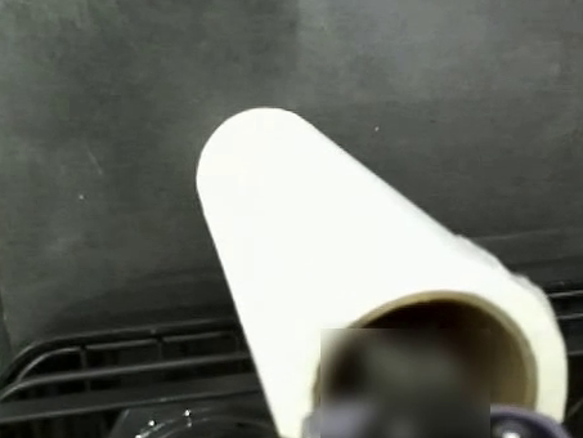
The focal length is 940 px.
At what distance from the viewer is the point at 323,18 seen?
1.166ft

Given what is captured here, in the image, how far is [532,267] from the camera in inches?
15.39

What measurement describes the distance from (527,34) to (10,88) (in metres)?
0.19

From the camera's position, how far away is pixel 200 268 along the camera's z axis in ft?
1.22

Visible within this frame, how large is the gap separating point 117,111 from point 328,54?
0.08 meters

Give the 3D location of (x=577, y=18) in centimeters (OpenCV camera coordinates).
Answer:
(10.7, -7.5, 37.1)

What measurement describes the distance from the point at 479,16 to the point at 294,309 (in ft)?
0.71

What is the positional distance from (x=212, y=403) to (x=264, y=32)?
0.449ft

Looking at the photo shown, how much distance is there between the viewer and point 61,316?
368 millimetres

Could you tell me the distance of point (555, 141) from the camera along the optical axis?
382mm

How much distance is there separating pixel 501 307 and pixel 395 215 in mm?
39

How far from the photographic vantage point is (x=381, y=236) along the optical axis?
0.19m

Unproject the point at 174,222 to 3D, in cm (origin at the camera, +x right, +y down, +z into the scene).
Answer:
(-4.6, 0.1, 36.6)

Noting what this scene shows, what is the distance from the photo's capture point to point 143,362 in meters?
0.33

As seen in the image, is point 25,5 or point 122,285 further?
point 122,285

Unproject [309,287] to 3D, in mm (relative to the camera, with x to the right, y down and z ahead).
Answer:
(3, 13, 181)

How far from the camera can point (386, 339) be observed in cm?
15.9

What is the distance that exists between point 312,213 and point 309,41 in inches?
6.25

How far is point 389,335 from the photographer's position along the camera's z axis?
0.531ft
